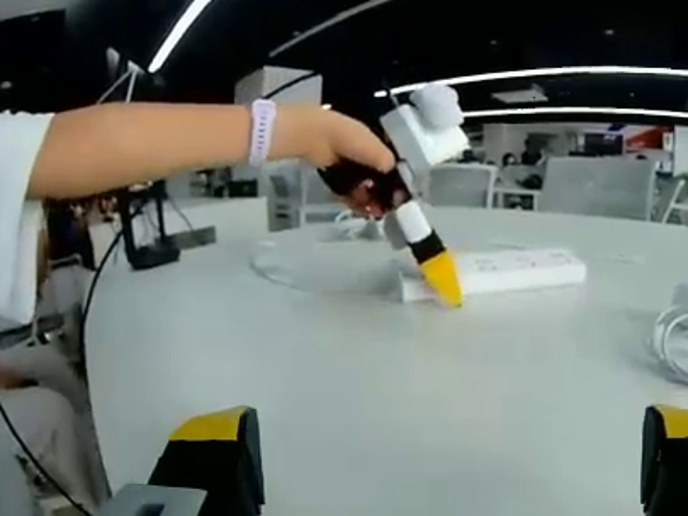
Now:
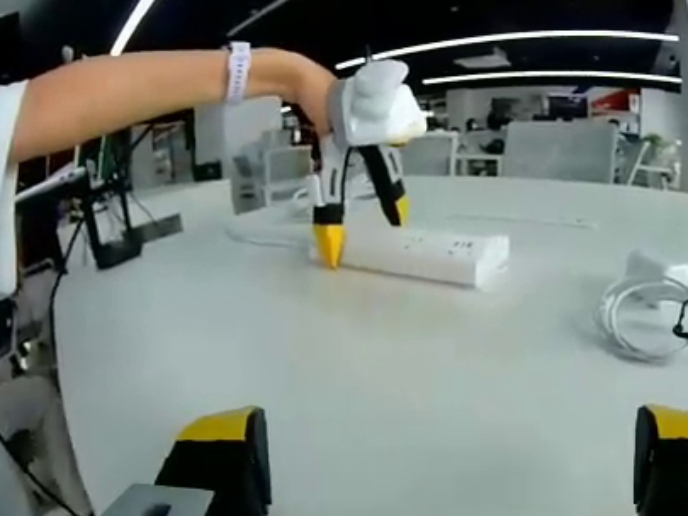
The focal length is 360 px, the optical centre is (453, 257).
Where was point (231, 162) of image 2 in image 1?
[268, 181]
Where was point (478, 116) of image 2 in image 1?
[514, 151]
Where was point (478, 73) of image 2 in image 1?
[515, 108]
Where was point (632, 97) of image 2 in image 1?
[666, 135]
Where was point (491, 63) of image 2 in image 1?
[529, 98]
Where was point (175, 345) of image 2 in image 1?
[203, 347]
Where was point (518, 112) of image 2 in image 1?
[555, 148]
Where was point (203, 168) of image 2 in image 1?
[238, 185]
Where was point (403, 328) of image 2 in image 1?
[445, 348]
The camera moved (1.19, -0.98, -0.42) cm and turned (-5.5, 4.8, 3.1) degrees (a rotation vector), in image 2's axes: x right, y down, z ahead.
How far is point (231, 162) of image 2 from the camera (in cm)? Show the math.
Same point in image 1: (268, 181)
Lens distortion: too large to triangulate
Estimated depth: about 375.2 cm
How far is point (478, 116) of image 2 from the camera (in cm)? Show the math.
Same point in image 1: (514, 151)
Lens distortion: too large to triangulate
Estimated depth: about 473.4 cm
